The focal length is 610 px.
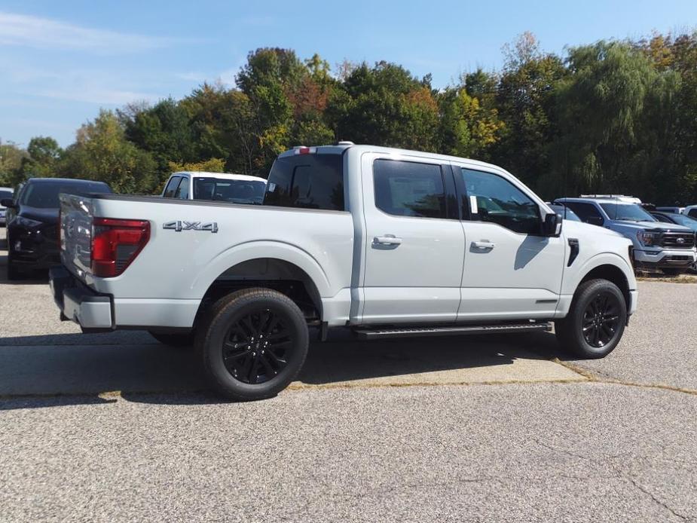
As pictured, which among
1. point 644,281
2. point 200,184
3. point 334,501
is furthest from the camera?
point 644,281

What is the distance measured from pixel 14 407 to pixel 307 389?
224 centimetres

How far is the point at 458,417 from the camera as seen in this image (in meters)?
4.71

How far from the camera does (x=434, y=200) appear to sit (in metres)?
5.63

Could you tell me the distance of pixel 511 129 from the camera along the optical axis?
145ft

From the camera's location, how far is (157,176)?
5038 cm

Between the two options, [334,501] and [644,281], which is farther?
[644,281]

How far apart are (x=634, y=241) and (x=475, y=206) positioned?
11221mm

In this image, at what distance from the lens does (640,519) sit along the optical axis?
326cm

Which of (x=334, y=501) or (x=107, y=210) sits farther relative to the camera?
(x=107, y=210)

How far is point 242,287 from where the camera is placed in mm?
5117

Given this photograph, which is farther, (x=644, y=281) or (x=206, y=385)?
(x=644, y=281)

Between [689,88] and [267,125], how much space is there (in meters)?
30.6

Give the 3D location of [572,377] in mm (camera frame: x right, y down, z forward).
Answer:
(2163, 1125, 5941)

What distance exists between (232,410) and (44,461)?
4.50ft

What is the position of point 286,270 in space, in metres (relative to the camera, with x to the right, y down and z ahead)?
(-0.51, 0.07, 5.06)

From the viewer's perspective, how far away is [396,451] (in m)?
4.02

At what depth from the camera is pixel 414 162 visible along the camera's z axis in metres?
5.60

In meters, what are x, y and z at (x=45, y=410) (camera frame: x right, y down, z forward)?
(-2.22, 1.09, 4.50)

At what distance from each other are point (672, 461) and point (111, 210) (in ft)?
13.5

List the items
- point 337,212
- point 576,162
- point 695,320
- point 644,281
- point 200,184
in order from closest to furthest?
point 337,212 → point 695,320 → point 200,184 → point 644,281 → point 576,162

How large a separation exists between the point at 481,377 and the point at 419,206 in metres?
1.75

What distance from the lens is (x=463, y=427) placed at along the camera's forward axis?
448 cm
